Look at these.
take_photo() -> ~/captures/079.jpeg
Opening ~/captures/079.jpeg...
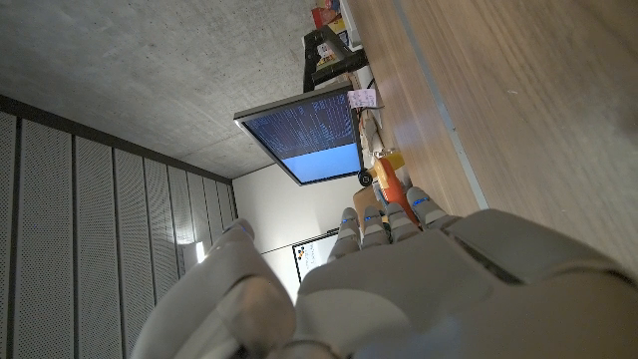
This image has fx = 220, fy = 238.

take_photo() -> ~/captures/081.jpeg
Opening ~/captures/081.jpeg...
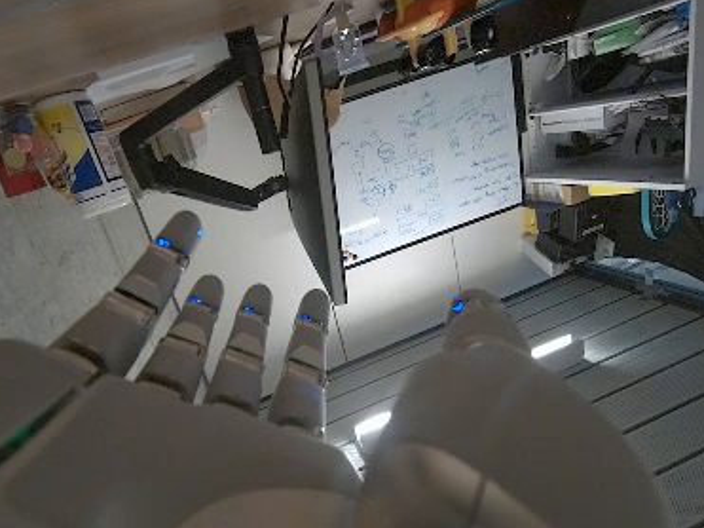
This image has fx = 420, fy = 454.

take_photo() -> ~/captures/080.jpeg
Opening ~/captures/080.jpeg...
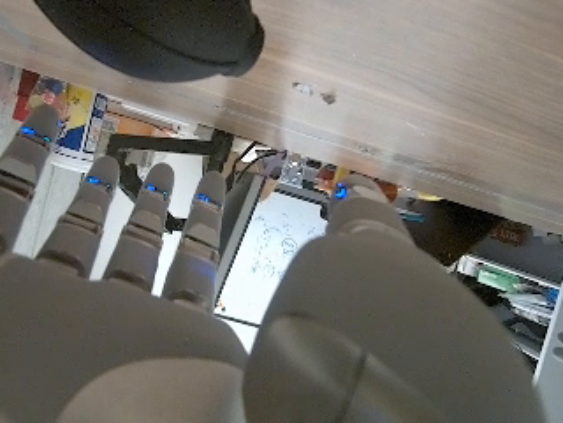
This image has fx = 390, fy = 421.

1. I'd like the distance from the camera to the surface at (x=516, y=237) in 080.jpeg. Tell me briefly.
About 103.0 inches from the camera.
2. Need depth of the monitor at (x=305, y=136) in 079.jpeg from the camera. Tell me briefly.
The depth is 30.8 inches.
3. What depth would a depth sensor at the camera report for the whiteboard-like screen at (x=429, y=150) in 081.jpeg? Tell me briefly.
Estimated at 91.3 inches.
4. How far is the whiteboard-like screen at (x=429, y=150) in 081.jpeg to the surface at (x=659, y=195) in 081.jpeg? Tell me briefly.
It comes to 44.2 inches.
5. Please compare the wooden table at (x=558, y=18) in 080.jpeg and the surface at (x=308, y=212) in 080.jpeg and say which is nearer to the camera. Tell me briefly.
The wooden table at (x=558, y=18) in 080.jpeg is closest.
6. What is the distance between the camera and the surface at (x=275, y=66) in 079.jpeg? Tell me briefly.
It's roughly 51.2 inches from the lens.
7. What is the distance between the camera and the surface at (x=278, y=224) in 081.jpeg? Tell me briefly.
I'd estimate 94.8 inches.
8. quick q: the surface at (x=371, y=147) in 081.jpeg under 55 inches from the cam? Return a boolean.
false
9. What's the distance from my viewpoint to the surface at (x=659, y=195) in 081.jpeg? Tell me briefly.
Its depth is about 89.1 inches.
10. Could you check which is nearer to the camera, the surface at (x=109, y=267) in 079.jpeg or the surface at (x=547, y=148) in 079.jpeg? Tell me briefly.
The nearer one is the surface at (x=547, y=148) in 079.jpeg.
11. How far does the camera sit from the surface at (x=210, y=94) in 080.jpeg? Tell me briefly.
I'd estimate 16.3 inches.
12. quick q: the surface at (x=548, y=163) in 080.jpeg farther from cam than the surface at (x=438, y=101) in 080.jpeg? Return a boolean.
true
